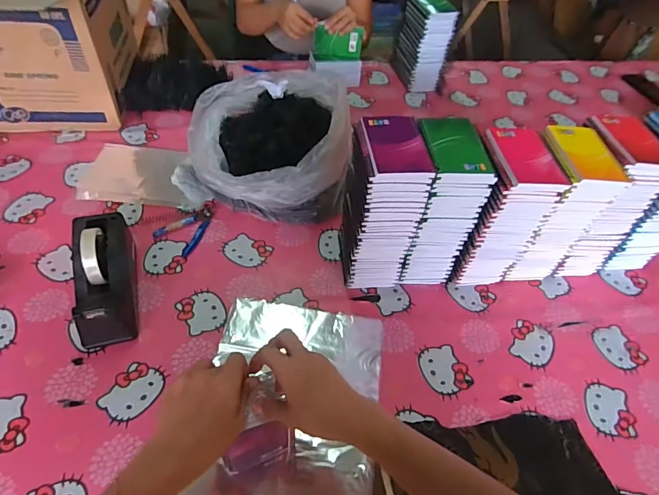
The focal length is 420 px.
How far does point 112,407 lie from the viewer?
1.948ft

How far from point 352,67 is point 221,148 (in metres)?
0.58

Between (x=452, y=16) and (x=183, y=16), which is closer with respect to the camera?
(x=452, y=16)

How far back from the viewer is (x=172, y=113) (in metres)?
1.07

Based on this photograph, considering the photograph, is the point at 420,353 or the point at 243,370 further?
the point at 420,353

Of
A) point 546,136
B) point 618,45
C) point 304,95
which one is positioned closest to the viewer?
point 546,136

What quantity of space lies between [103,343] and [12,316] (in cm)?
16.6

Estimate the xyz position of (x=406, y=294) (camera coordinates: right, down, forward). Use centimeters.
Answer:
(14.0, 8.5, 76.2)

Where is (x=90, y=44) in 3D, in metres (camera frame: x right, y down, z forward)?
(-0.485, -0.412, 0.850)

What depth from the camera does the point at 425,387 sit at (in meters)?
0.66

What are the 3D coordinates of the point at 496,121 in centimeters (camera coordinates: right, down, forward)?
(46.8, -35.3, 117.2)

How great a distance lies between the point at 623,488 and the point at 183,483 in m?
0.60

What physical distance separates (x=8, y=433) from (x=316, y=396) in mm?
454

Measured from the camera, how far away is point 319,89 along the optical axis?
0.88m

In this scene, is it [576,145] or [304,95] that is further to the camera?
[304,95]

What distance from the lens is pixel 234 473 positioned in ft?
1.79

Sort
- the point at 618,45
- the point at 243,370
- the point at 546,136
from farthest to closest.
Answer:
the point at 618,45 > the point at 546,136 > the point at 243,370

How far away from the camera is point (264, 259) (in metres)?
0.79

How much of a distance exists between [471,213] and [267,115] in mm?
405

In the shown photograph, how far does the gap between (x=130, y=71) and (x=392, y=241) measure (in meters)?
0.84

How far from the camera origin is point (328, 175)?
2.692 feet

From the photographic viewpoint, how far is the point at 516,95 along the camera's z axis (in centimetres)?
126.8

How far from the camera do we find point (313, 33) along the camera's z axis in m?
1.14
